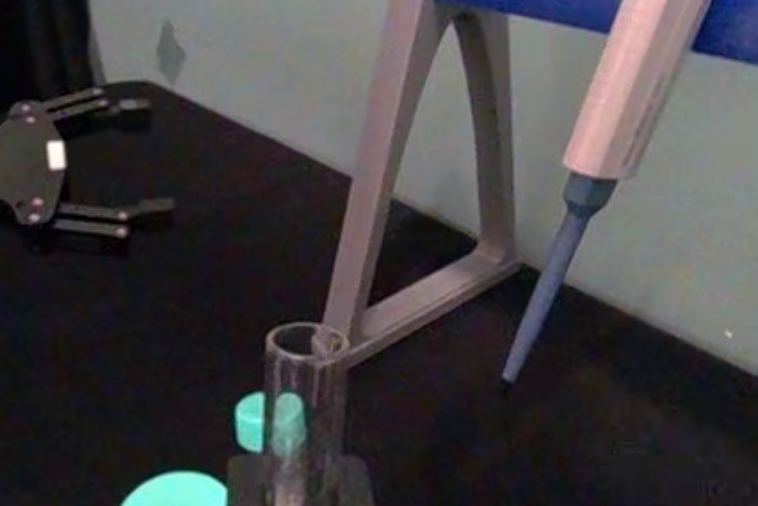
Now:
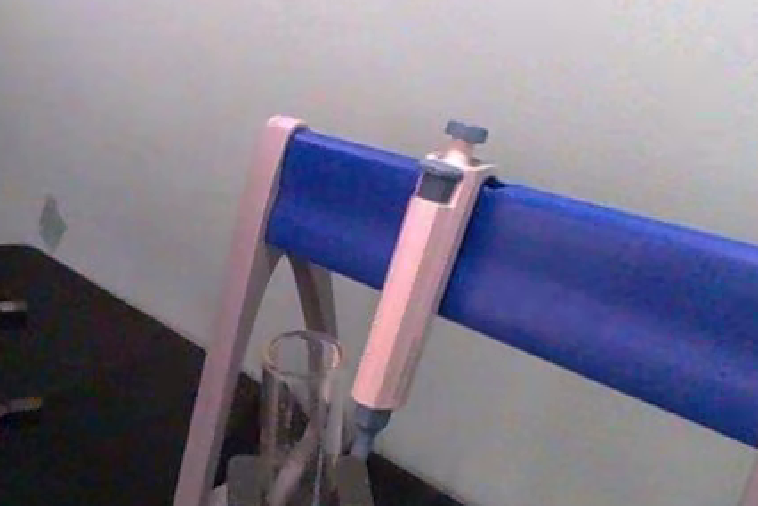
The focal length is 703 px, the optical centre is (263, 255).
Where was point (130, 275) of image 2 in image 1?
[257, 98]
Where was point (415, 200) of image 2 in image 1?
out of view
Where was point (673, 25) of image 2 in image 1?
out of view
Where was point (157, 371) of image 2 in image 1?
[292, 195]
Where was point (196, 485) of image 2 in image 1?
[349, 300]
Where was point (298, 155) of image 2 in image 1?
out of view
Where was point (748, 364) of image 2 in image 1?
out of view
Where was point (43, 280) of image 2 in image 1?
[164, 112]
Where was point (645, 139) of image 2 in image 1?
out of view
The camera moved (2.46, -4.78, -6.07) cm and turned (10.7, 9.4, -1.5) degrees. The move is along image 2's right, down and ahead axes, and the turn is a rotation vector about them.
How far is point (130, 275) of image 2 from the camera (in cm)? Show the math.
Same point in image 1: (257, 98)
Lens distortion: small
Corrected for the turn = (257, 98) rotated by (-10.7, -9.4, 1.5) degrees = (144, 229)
Shift in y = 229 - 275 = -46 px
Pixels from centre = 229 - 255 = -26 px
Depth = (focal length * move down - pixels from centre * move ahead) / shift = (703 * (-4.78) - (-26) * (-6.07)) / (-46) = (-3360.34 - 157.82) / (-46) = -3518.16 / (-46) = 76.5 cm
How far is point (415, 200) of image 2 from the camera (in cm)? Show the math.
Same point in image 1: out of view, so can't triangulate
Depth ≈ 30.6 cm
